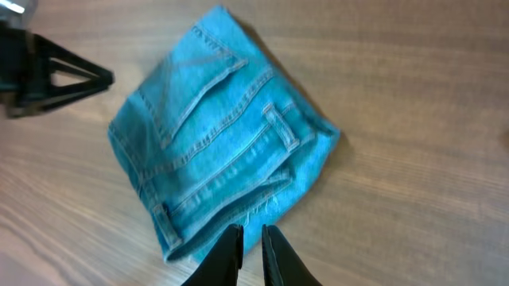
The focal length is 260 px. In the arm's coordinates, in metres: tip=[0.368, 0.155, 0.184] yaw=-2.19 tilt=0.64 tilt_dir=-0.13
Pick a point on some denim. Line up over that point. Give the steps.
Denim: at (223, 141)
Where the gripper would land: (312, 196)
Offset right in the image ~ -0.099 m
Offset up in the image ~ 0.060 m
Image right, in the arm's axes = (cos(yaw), sin(yaw)) = (cos(-2.19), sin(-2.19)) = (-0.580, -0.814)
Image up, in the arm's axes = (-sin(yaw), cos(yaw)) = (0.814, -0.580)
Move = offset right * image right + offset up * image up = -0.099 * (-0.580, -0.814) + 0.060 * (0.814, -0.580) = (0.106, 0.046) m
Target = tip + move = (0.368, 0.155) + (0.106, 0.046) = (0.474, 0.201) m
Distance to move = sqrt(0.106**2 + 0.046**2) = 0.116 m
Lined up to begin with (within 0.02 m)? 0.116 >= 0.02, so no
